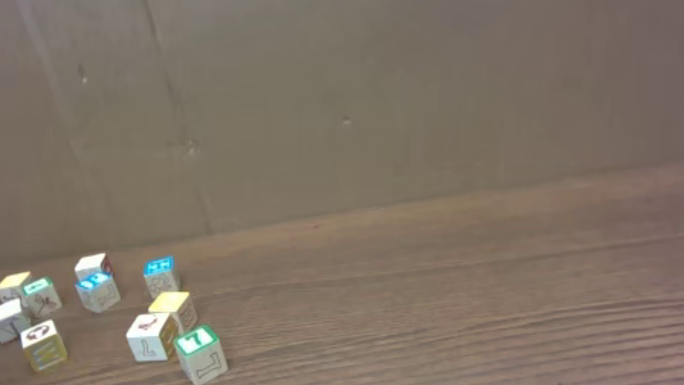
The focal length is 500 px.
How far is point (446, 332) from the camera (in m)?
0.386
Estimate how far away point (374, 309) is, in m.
0.432
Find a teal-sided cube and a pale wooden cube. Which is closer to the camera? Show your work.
Teal-sided cube: at (197, 346), depth: about 38.3 cm
Pale wooden cube: at (45, 349), depth: about 44.5 cm
Depths: 38.3 < 44.5
Answer: teal-sided cube
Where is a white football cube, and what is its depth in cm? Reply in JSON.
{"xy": [95, 287], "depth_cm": 51.7}
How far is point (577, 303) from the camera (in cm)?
38.6
